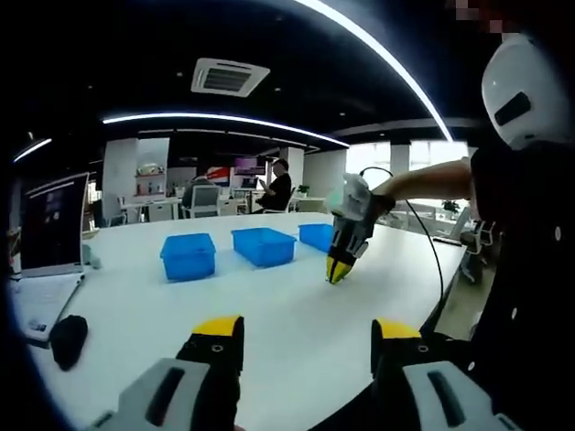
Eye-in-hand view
From the camera's point of view, which is nearer: the surface at <189, 169> or the surface at <332, 201>?
=> surface at <332, 201>
Who is nearer to the camera, the surface at <463, 175> or the surface at <380, 177>?
=> surface at <463, 175>
Is the distance from the camera to the surface at <156, 275> greater than the distance to the surface at <336, 167>?
=> No.
I'd like the distance from the camera to the surface at <370, 246>. In m, please. Round it.
=> 0.60
Tell me the distance between the surface at <336, 167> and the surface at <380, 177>. In m, please. Round it.
=> 1.26
Measure the straight-line distance from the surface at <332, 201> to the surface at <156, 275>. In m, please. Round it.
=> 0.39
